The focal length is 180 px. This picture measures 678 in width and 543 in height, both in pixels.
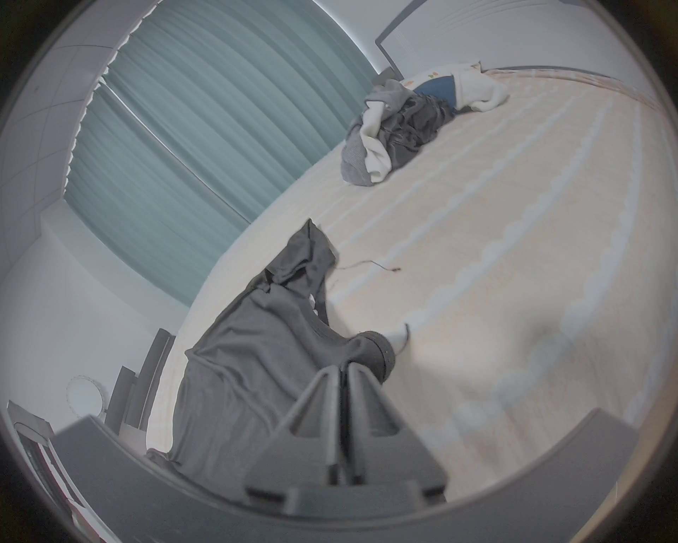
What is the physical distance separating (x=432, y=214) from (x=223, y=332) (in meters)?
0.43

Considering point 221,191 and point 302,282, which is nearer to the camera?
point 302,282

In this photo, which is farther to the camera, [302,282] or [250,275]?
[250,275]

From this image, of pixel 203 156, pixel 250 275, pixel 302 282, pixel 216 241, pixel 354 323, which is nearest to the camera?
pixel 354 323

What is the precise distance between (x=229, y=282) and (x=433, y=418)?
2.265 ft

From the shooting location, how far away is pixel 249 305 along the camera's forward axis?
331 millimetres

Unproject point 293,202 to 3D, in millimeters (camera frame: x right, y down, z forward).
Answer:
(-183, -278, 701)

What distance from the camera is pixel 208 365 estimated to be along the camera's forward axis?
29.0 centimetres

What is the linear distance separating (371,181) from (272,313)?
282 mm

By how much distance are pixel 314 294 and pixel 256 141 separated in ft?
5.25

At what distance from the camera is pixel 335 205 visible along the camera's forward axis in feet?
1.22

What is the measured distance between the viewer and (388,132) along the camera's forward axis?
10.82 inches

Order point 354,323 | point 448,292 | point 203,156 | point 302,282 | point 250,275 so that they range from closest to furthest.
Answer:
point 448,292
point 354,323
point 302,282
point 250,275
point 203,156

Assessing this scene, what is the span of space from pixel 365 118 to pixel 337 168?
30.8 centimetres

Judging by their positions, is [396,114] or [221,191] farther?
[221,191]

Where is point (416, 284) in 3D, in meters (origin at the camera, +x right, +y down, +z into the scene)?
(0.067, 0.011, 0.151)

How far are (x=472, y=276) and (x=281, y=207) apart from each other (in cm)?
82.2

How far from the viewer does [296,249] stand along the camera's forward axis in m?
0.30

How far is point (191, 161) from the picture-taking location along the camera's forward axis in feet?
3.79

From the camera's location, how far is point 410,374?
0.11 m

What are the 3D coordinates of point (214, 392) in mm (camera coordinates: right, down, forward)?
(-209, 203, 237)

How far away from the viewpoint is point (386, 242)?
0.679 ft

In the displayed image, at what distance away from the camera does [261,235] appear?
27.35 inches
